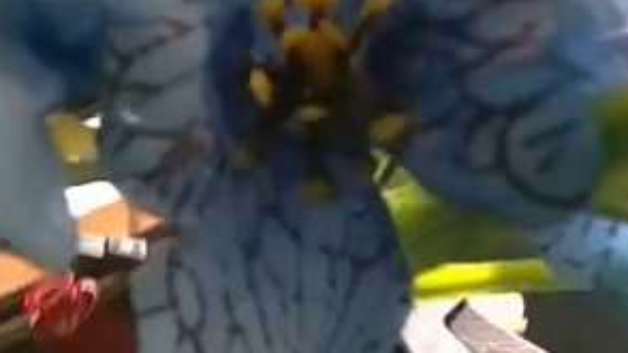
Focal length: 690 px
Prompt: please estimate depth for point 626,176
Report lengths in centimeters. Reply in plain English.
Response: The camera is separated from point 626,176 by 7.5 cm.

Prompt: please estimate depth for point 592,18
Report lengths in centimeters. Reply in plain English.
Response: The camera is separated from point 592,18 by 7.4 cm.

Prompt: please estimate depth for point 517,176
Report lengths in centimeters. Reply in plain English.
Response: The camera is separated from point 517,176 by 7.7 cm.

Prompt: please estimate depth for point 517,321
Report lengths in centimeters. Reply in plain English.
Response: The camera is separated from point 517,321 by 48.0 cm.

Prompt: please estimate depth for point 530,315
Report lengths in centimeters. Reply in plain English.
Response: The camera is separated from point 530,315 by 48.7 cm.

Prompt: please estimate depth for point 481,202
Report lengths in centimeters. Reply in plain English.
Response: The camera is separated from point 481,202 by 7.9 cm.

